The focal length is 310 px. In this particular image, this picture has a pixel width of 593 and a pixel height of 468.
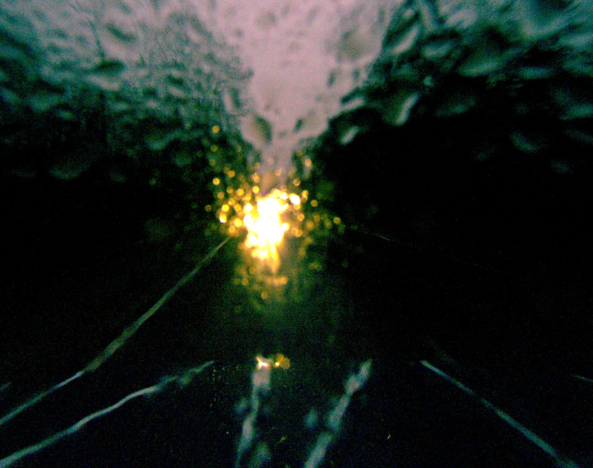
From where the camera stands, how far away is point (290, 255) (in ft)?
31.4

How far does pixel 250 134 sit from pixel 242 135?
1.86 m

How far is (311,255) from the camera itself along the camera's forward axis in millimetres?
9455

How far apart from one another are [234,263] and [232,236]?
6743 mm

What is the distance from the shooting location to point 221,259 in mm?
9039

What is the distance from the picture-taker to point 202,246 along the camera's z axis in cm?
1195

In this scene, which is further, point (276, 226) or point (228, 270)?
point (276, 226)

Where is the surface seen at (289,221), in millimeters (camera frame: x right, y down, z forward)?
(-556, -974, 24374)

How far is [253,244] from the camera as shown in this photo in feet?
39.8

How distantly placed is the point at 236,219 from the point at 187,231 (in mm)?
10746

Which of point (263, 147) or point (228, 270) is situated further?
point (263, 147)

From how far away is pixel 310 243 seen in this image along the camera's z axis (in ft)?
40.2

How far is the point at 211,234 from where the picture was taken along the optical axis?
55.0 ft

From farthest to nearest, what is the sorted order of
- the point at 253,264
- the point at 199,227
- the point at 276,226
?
the point at 199,227, the point at 276,226, the point at 253,264

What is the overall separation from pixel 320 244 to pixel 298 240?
1613 mm

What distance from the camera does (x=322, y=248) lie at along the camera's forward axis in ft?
35.7

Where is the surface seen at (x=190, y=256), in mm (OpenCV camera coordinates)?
(-3462, 752, 9957)

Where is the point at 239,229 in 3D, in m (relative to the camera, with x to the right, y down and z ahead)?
(-3.38, -0.22, 18.18)

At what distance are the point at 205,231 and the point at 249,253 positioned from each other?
9.85 metres

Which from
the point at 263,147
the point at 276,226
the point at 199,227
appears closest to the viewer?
the point at 276,226

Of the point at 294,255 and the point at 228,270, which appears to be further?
the point at 294,255

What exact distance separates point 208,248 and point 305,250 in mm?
3676

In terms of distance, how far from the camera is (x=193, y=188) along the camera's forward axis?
39.5 metres
